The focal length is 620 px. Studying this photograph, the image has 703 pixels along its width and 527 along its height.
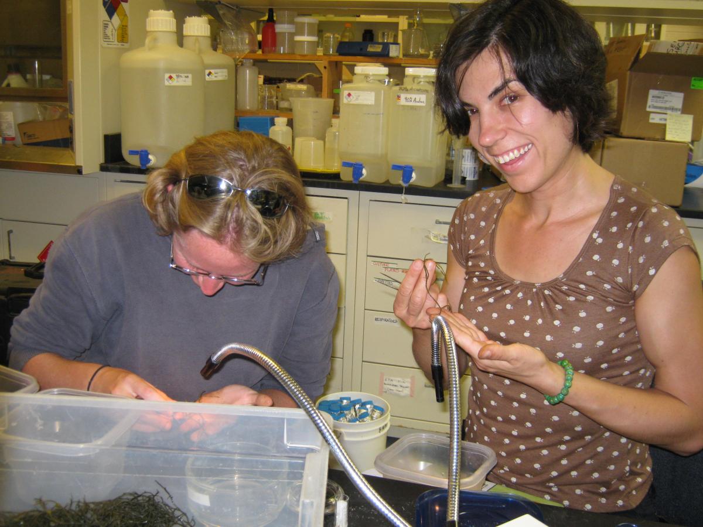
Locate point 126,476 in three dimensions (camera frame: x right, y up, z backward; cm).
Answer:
(-30, -29, -84)

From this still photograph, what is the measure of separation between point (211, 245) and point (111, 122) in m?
1.73

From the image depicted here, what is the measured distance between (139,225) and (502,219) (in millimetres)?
727

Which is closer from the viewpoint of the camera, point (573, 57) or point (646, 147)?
point (573, 57)

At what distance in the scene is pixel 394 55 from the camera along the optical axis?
2.88 meters

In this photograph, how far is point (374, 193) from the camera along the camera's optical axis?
2.30 metres

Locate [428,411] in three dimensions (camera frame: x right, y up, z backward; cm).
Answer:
(31, -59, -245)

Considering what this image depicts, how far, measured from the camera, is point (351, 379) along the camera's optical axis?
2.50 m

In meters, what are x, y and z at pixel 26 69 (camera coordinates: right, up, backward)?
(-1.48, 0.88, -2.82)

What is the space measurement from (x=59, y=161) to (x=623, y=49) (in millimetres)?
2124

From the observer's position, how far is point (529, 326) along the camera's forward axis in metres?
1.14

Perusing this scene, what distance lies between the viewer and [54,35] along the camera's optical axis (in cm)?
282

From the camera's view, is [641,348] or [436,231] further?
[436,231]

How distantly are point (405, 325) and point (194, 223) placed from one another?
1.47m

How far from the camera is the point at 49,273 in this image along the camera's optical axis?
113cm

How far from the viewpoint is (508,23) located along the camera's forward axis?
107cm

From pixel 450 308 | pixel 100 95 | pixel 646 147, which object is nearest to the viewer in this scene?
pixel 450 308

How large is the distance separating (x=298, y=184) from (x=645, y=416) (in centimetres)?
71

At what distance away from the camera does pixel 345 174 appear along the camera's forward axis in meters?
2.38

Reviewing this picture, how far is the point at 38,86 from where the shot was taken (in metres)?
2.78

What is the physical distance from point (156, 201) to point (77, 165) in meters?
1.49

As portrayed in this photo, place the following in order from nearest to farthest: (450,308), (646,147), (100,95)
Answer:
(450,308), (646,147), (100,95)

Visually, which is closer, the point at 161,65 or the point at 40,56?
the point at 161,65
